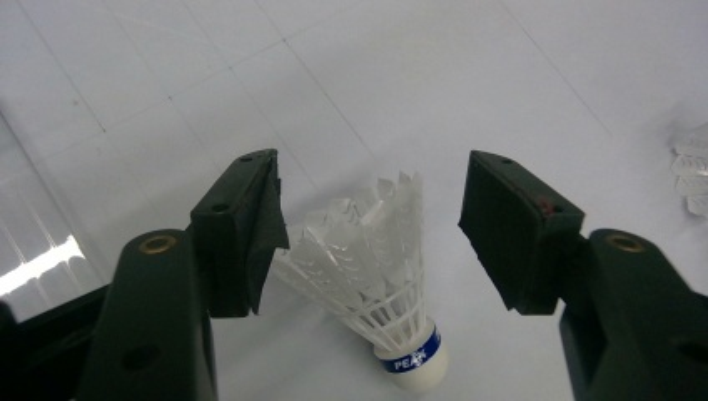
Camera-to-shuttlecock @ (376, 276) range, in cm? Number only. 11.5
Camera-to-spot at pixel (485, 279) range, in cm? Number only. 16.7
Camera-to-spot at pixel (351, 147) range, in cm? Number only. 17.1
